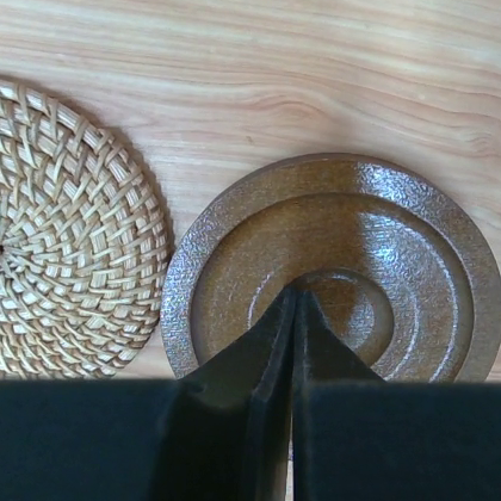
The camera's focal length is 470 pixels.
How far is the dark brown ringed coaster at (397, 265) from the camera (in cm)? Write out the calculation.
Actual size ≈ 10.3 cm
Opposite edges: (170, 263), (496, 269)
Size in pixels = √((496 − 170)² + (269 − 263)²) = 326 px
Distance = focal length × actual size ÷ size in pixels = 470 × 10.3 ÷ 326 = 14.8 cm
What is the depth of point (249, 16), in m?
0.128
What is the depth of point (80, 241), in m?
0.145
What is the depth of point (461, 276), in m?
0.148
